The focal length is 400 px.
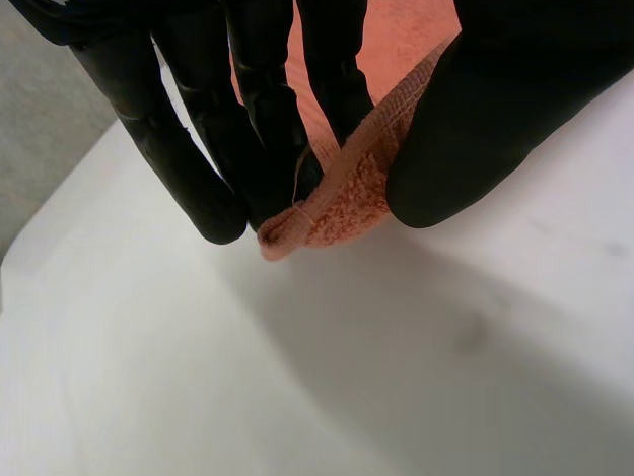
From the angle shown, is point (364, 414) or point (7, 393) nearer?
point (364, 414)

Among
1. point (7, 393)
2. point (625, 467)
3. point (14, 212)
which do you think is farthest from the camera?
point (14, 212)

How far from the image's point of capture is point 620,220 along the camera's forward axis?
0.452 ft

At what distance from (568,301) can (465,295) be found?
34 millimetres

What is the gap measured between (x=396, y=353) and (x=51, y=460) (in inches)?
8.79

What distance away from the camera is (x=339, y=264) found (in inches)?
7.60

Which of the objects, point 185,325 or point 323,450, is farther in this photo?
point 185,325

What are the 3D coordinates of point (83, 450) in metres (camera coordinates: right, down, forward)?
(-0.134, 0.122, 0.224)

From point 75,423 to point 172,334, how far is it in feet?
0.28

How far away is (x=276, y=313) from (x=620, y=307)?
140mm

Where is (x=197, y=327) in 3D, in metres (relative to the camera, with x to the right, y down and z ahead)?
(-0.068, 0.051, 0.226)

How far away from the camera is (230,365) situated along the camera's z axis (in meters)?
0.20

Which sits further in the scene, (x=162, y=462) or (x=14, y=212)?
(x=14, y=212)

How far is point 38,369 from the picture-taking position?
30.2 centimetres

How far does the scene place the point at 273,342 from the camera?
7.54 inches

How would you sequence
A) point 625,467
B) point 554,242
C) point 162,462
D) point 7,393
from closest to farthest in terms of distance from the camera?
1. point 625,467
2. point 554,242
3. point 162,462
4. point 7,393

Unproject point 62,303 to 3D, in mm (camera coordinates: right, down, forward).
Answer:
(-220, 57, 340)

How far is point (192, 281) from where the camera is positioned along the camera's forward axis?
0.25 meters

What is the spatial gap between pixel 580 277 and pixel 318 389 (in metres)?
0.11

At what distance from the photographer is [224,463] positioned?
0.17 metres

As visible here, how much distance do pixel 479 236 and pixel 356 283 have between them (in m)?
0.06

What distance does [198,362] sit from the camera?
0.21 metres

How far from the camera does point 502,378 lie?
0.13m
